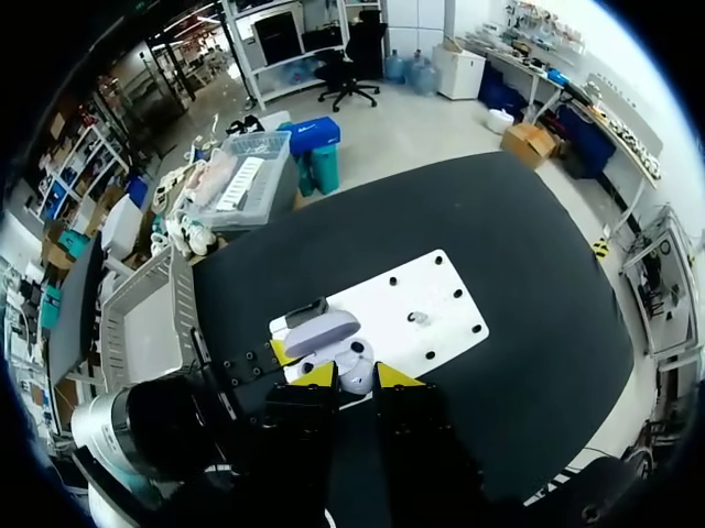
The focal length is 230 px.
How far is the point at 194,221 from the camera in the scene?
26.32 inches

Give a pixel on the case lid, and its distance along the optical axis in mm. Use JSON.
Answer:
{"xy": [322, 329], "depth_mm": 126}

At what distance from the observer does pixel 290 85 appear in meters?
2.07

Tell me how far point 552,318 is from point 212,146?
148.6 cm

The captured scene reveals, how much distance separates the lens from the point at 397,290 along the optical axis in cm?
33.9

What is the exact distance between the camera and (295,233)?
0.41 meters

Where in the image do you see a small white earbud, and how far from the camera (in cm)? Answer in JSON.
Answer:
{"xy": [355, 370], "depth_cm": 11.4}

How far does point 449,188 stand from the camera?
417mm

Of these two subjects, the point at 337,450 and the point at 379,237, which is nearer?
the point at 337,450

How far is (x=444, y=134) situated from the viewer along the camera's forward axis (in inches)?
63.71

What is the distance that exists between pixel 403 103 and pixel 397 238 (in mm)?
2306

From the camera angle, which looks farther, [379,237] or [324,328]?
[379,237]

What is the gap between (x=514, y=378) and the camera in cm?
27.4

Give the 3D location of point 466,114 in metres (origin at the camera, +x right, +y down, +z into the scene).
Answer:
(1.112, -1.650, 1.755)

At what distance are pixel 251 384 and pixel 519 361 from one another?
1.386 ft

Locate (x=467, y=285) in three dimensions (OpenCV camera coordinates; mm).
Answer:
(174, 15, 338)

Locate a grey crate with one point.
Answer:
[150, 319]

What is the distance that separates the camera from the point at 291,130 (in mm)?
1084

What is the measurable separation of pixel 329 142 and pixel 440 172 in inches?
37.39
